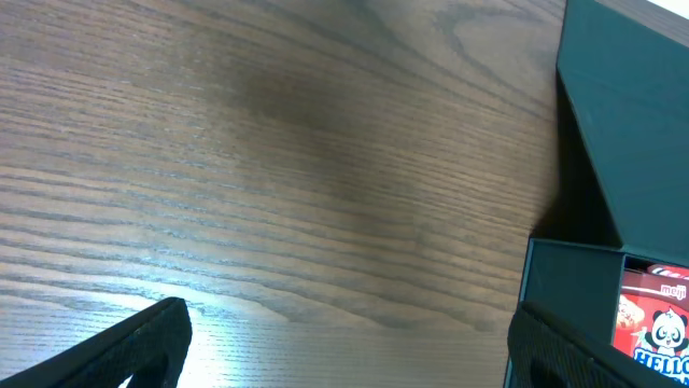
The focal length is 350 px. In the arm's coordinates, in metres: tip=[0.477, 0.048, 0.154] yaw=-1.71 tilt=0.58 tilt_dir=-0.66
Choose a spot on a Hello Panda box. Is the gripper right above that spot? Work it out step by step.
Hello Panda box: pixel (651, 335)
Going straight down, the gripper lands at: (274, 249)
Offset right in the image ≈ 0.248 m
Offset up in the image ≈ -0.056 m
Image right, in the arm's axes = (cos(yaw), sin(yaw)) = (cos(-1.71), sin(-1.71)) = (-0.139, -0.990)
Image up, in the arm's axes = (-sin(yaw), cos(yaw)) = (0.990, -0.139)
Move = offset right × image right + offset up × image up = 0.248 × (-0.139, -0.990) + (-0.056) × (0.990, -0.139) = (-0.090, -0.238) m
New position = tip + move = (0.477, 0.048) + (-0.090, -0.238) = (0.387, -0.190) m
Distance to move = √((-0.090)² + (-0.238)²) = 0.254 m
Lined up (within 0.02 m)? 0.254 ≥ 0.02, so no
